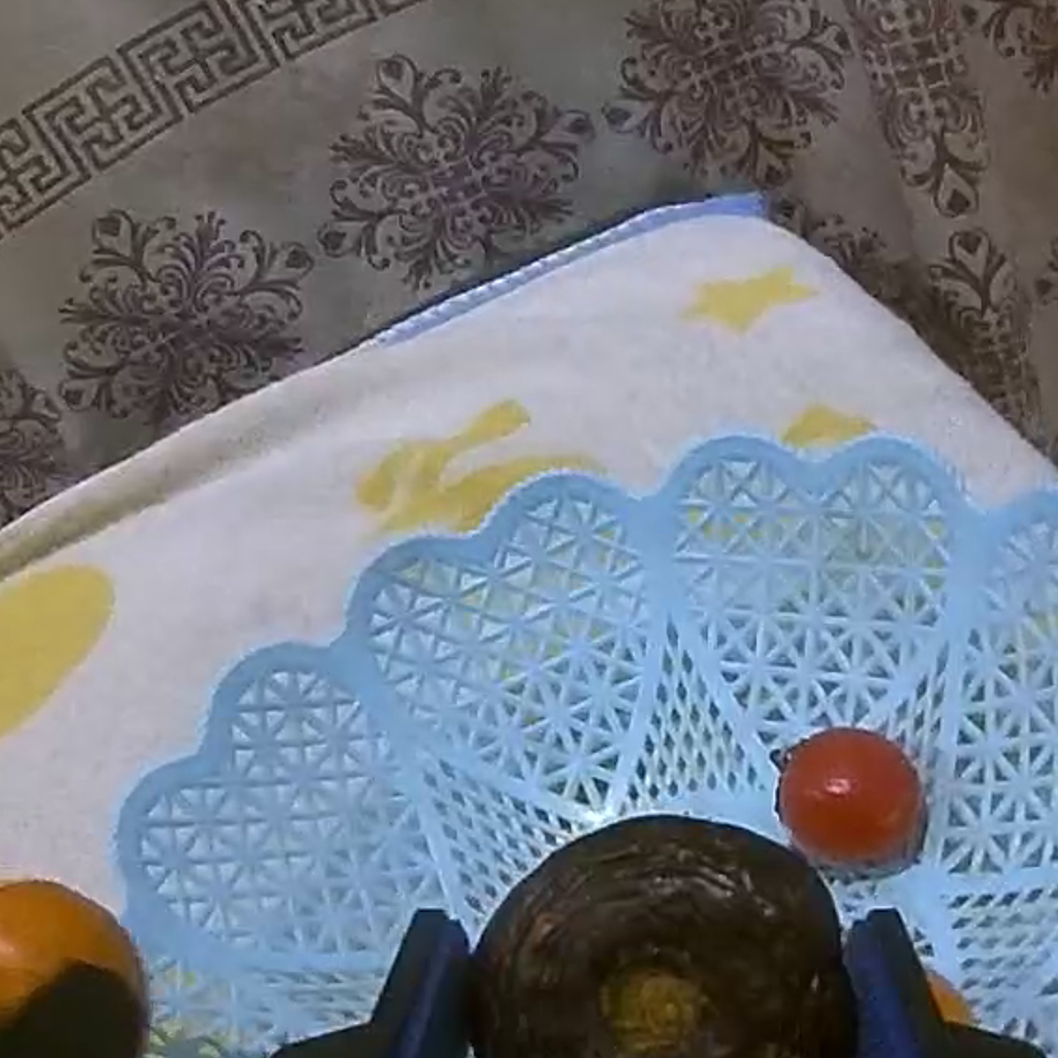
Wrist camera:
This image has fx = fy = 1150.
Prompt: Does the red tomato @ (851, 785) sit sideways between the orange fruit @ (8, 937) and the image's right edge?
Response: yes

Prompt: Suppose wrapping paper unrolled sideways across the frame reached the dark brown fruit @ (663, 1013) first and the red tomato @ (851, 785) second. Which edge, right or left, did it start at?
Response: left

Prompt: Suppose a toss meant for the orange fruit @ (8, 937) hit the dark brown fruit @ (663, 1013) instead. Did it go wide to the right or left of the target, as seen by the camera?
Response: right

